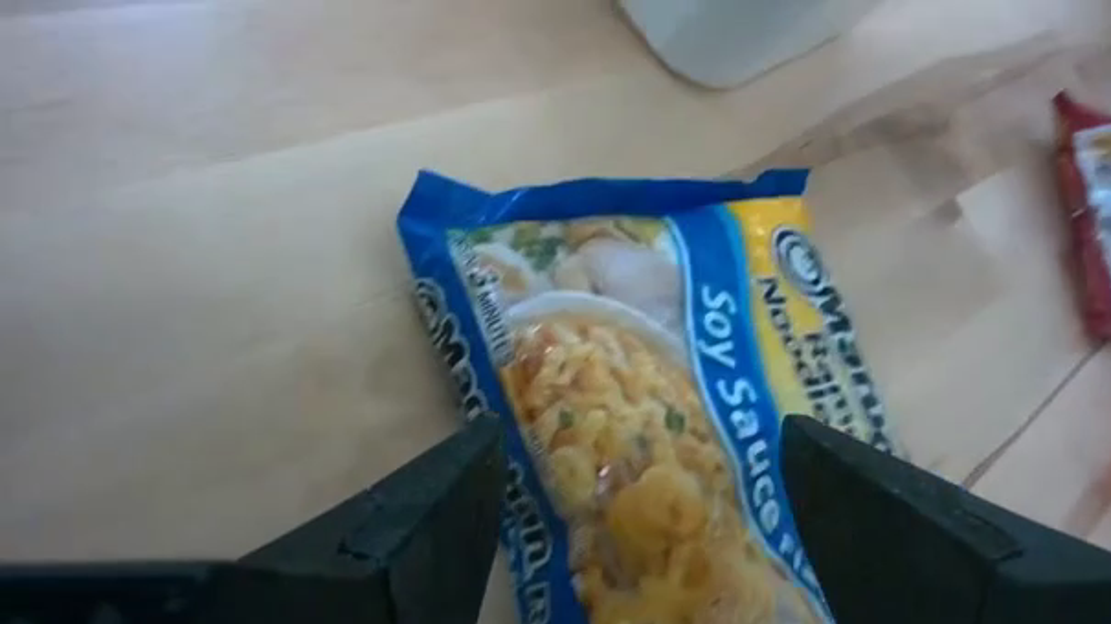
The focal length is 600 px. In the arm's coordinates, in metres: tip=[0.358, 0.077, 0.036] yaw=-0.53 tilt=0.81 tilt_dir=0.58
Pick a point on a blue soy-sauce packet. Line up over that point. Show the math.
Blue soy-sauce packet: pixel (641, 404)
Spot straight below the gripper: (638, 442)
Gap right in the picture ≈ 0.001 m
Gap up in the picture ≈ 0.008 m
Picture right, in the arm's axes = (cos(yaw), sin(yaw)) = (cos(-0.53), sin(-0.53)) = (0.863, -0.506)
Picture up, in the arm's axes = (-sin(yaw), cos(yaw)) = (0.506, 0.863)
Move = gap right × picture right + gap up × picture up = 0.001 × (0.863, -0.506) + 0.008 × (0.506, 0.863) = (0.005, 0.006) m
Target = tip + move = (0.358, 0.077) + (0.005, 0.006) = (0.363, 0.083) m
Distance to move = √(0.005² + 0.006²) = 0.008 m
Lined up before the move (within 0.02 m)? 0.008 < 0.02, so yes
